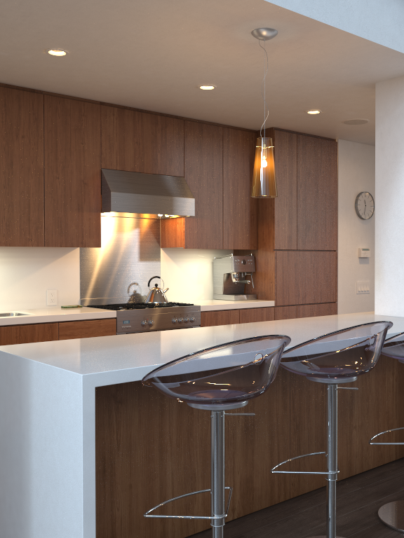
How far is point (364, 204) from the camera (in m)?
6.702
